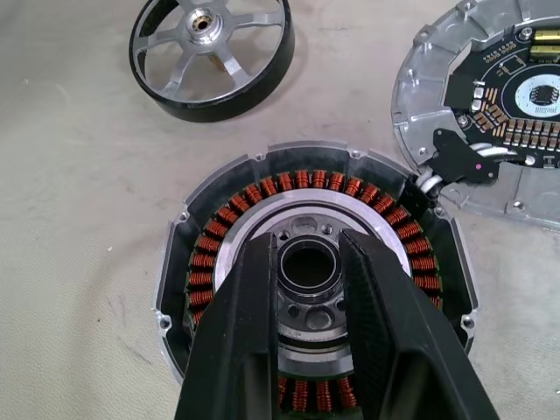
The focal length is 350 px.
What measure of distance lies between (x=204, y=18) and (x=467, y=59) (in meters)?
0.117

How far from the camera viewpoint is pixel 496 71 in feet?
0.394

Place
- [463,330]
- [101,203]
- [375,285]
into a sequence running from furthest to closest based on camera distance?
1. [101,203]
2. [463,330]
3. [375,285]

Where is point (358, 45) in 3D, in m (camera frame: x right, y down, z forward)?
(0.044, -0.088, 0.183)

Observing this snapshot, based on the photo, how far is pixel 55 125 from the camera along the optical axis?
173 millimetres

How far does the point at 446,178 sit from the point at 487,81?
0.041 m

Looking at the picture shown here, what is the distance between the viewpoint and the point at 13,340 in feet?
0.398

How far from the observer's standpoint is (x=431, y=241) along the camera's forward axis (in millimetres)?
111

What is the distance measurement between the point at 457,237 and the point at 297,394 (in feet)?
0.213

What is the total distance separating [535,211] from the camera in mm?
100

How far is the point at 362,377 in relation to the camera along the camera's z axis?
74mm

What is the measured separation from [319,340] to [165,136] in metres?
0.119

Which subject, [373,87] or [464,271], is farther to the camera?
[373,87]

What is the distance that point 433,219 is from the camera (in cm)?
11.2

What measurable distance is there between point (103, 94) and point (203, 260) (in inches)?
4.79

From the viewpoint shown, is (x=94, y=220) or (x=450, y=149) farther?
(x=94, y=220)

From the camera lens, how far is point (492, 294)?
0.120 m

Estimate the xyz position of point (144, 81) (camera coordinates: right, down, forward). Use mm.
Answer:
(-62, -61, 164)

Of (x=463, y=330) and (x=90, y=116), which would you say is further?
(x=90, y=116)

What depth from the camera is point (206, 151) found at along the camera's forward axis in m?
0.160

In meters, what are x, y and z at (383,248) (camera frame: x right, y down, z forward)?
(0.026, 0.009, 0.082)

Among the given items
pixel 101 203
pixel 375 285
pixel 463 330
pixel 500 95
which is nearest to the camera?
pixel 375 285
